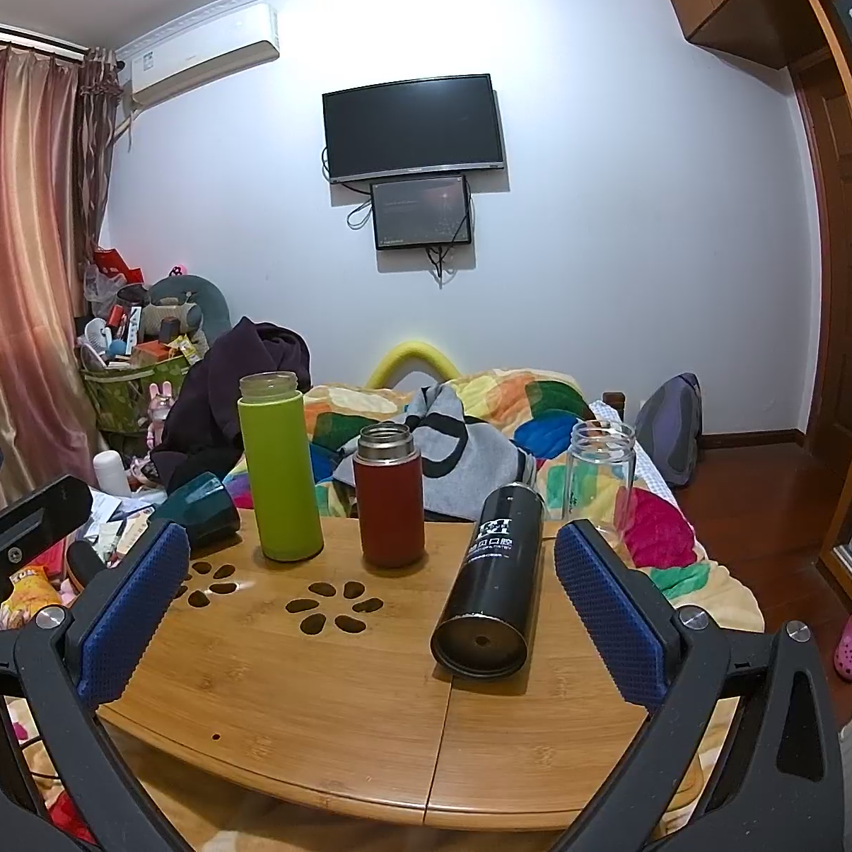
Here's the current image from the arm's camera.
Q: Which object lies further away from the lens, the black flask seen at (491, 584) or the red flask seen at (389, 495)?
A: the red flask
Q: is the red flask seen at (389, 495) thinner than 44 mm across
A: no
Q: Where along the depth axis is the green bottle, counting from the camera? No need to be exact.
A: 392 mm
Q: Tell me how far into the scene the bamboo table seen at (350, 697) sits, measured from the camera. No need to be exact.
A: 241 mm
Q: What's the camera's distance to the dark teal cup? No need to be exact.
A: 428 mm
